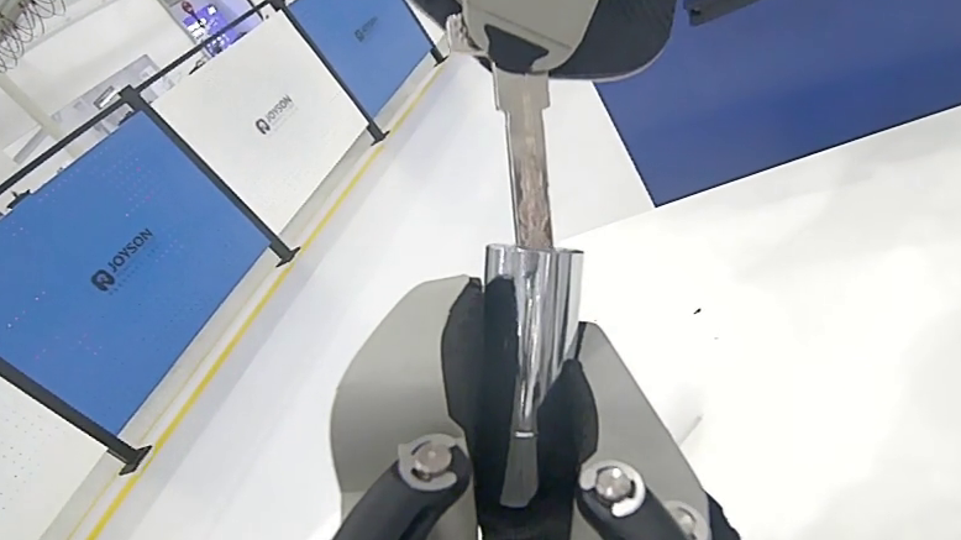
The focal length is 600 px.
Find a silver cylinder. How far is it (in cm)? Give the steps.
Position in the image: (544, 277)
Edges: (533, 248), (533, 494)
Apparent size = 494 - 248 = 246 px
True size: about 4.5 cm
Distance from the camera = focal length * true size / apparent size = 600 * 4.5 / 246 = 11.0 cm
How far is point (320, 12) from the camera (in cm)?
416.0
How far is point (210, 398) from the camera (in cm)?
269.8
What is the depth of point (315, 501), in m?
1.729
